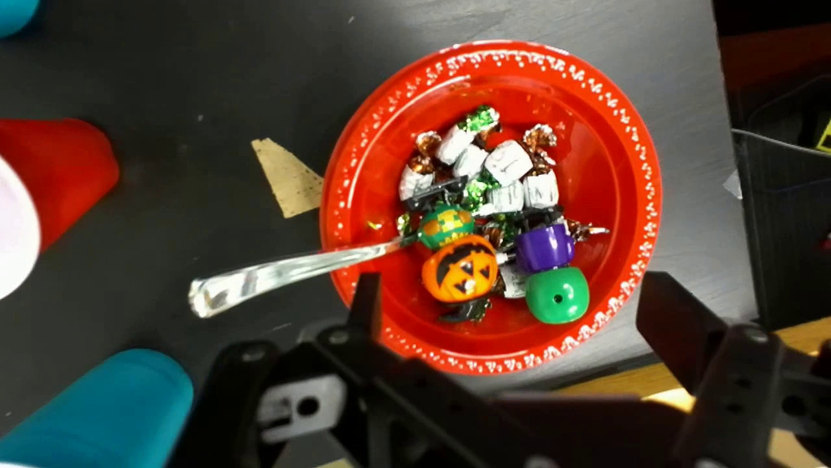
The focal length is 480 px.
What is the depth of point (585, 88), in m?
0.229
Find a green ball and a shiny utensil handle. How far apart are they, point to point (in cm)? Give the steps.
Green ball: at (555, 286), depth ≈ 25.0 cm
Shiny utensil handle: at (223, 290), depth ≈ 17.4 cm
Offset across the image ≈ 14.3 cm
Depth offset = 25.0 - 17.4 = 7.6 cm
Straight-line distance = √(offset across the image² + depth offset²) = √(14.3² + 7.6²) = 16.2 cm
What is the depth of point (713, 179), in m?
0.298
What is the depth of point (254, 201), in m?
0.284
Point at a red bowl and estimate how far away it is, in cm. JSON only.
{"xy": [520, 77], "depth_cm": 22.5}
